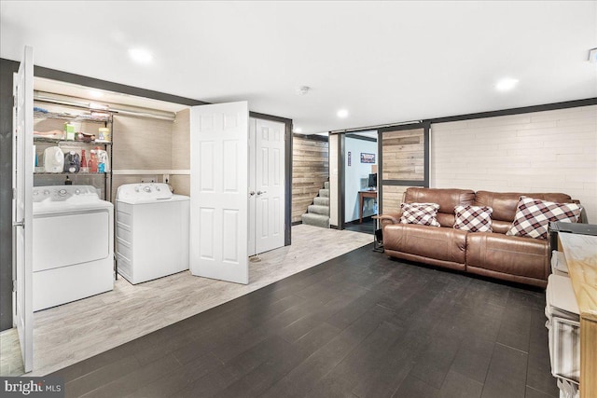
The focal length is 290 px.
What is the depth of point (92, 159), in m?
3.305
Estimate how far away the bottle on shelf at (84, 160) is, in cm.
324.3
